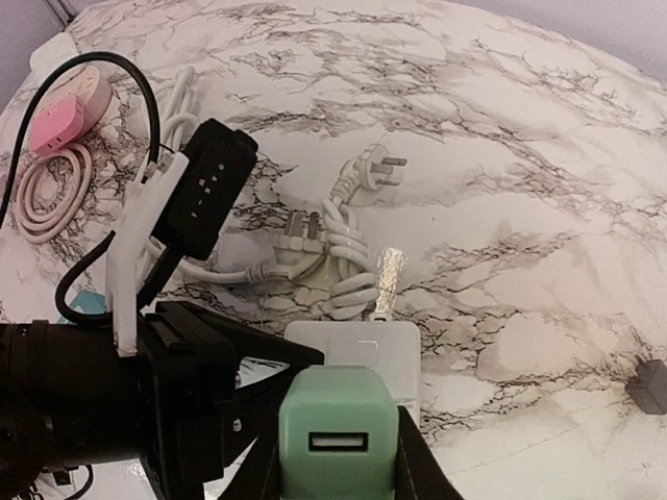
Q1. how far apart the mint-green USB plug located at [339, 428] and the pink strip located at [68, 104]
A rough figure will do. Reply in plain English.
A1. The 3D distance between the mint-green USB plug located at [339, 428] and the pink strip located at [68, 104] comes to 379 mm.

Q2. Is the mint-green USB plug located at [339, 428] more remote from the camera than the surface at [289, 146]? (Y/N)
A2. N

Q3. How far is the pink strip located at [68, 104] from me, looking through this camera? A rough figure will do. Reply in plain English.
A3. The camera is separated from the pink strip located at [68, 104] by 277 mm.

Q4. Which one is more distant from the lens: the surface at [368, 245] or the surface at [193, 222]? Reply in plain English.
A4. Of the surface at [368, 245] and the surface at [193, 222], the one with the larger depth is the surface at [368, 245].

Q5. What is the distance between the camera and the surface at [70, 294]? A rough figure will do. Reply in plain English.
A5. The camera depth at the surface at [70, 294] is 257 mm.

